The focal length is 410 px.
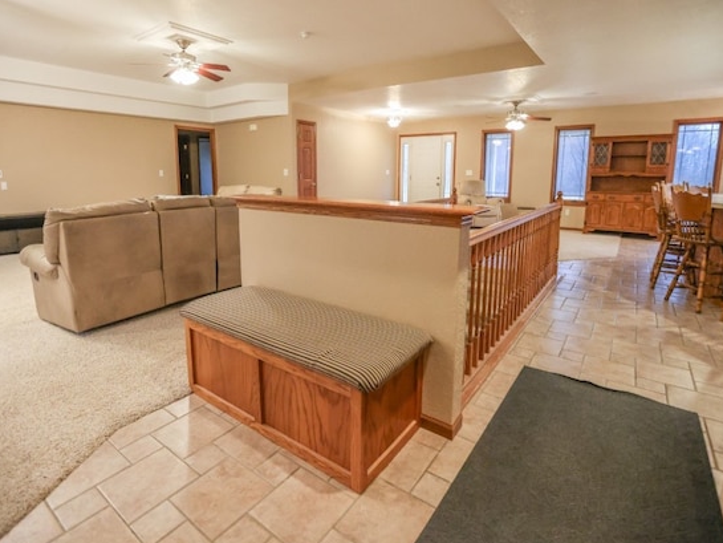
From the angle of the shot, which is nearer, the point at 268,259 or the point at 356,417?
the point at 356,417

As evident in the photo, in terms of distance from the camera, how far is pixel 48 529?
1521 mm

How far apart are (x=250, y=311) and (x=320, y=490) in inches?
36.8

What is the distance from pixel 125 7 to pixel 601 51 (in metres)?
4.76

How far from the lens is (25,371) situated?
2.61m

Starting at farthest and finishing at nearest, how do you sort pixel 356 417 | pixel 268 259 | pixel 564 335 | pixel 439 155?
pixel 439 155 > pixel 564 335 > pixel 268 259 > pixel 356 417

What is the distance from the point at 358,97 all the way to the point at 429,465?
6.10 metres

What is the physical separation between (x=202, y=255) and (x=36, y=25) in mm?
3152

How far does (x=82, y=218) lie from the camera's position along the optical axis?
119 inches

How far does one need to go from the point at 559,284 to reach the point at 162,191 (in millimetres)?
7095

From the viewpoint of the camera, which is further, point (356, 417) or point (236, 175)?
point (236, 175)

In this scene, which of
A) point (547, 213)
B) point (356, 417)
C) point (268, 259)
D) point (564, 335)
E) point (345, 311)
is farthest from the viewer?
point (547, 213)

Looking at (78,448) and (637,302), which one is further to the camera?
(637,302)

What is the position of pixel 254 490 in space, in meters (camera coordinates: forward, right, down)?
(1.74, -0.45, 0.91)

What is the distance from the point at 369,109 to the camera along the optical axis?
8092mm

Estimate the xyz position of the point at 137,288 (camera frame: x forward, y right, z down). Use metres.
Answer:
(3.44, -1.92, 0.14)

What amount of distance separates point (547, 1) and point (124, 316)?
4143mm

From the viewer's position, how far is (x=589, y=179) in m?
8.33

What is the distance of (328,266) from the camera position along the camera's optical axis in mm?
2341

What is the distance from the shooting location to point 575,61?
467 cm

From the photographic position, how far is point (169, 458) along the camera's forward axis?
6.26ft

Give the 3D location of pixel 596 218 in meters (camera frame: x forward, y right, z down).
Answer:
(8.34, 4.69, -1.08)

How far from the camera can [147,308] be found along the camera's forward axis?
3.55 meters
